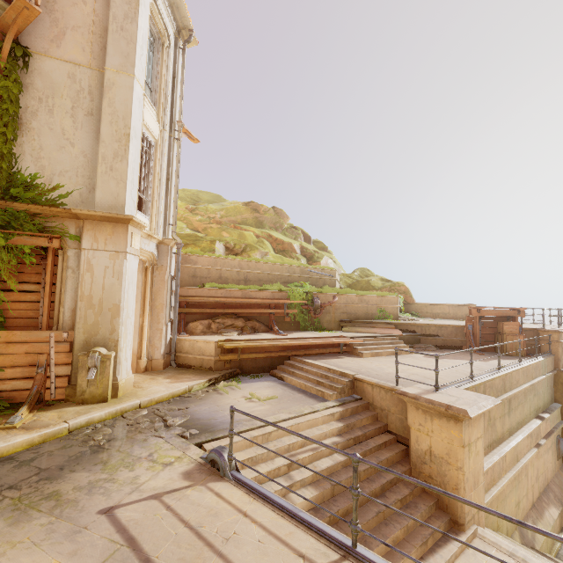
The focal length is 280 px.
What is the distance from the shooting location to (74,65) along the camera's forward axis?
7.21 meters

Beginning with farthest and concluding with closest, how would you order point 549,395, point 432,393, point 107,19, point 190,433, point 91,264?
1. point 549,395
2. point 107,19
3. point 91,264
4. point 432,393
5. point 190,433

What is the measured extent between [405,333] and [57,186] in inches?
571

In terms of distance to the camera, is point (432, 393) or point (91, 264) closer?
point (432, 393)

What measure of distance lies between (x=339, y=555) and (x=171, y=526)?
194 centimetres

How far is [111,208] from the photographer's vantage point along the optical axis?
7.21 meters

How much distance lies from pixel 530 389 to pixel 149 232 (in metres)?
14.7

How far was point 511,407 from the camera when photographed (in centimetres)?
927

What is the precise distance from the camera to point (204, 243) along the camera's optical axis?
1755cm

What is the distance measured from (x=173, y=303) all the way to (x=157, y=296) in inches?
23.4

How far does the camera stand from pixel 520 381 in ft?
32.5

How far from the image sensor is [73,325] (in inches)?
267

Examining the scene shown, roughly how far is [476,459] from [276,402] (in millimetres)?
4574

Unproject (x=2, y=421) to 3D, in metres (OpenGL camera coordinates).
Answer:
(-5.41, -2.72, -5.45)

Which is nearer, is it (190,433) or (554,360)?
(190,433)

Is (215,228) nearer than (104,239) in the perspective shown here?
No

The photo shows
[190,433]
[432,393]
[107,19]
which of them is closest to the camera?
[190,433]

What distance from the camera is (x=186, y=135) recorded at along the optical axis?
12.0 m

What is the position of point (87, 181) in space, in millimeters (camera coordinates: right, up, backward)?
(-4950, 2548, -7184)

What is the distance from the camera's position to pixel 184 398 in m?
7.57

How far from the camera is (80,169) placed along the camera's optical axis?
281 inches

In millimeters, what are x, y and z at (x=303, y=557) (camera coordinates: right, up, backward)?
(237, -2908, -2969)

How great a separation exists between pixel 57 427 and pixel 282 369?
21.1 ft
